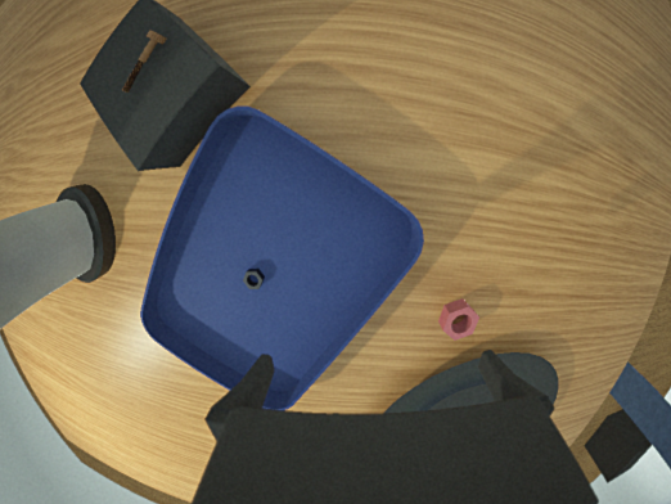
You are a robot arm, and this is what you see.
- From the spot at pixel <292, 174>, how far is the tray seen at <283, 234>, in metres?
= 0.040
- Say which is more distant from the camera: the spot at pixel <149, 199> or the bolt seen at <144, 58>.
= spot at pixel <149, 199>
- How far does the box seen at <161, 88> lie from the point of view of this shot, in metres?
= 0.114
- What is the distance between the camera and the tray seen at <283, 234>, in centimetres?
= 18.3
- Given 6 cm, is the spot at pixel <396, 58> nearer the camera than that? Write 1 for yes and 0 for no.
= 0
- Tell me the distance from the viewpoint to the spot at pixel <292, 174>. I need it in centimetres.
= 17.0
